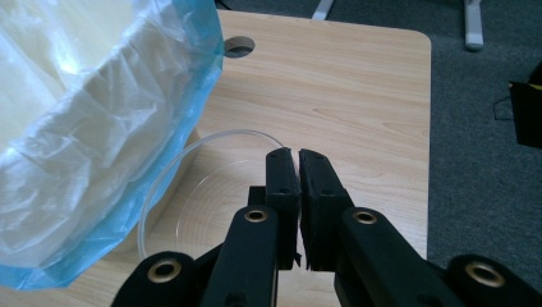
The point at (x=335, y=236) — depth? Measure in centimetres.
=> 8 cm
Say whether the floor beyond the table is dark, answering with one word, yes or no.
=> Yes
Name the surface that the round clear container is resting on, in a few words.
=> a light wooden tabletop
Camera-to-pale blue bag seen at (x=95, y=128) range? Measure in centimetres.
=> 15 cm
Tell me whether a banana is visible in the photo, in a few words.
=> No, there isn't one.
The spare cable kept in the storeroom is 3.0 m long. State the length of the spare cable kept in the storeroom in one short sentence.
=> The spare cable is 3.0 m long.
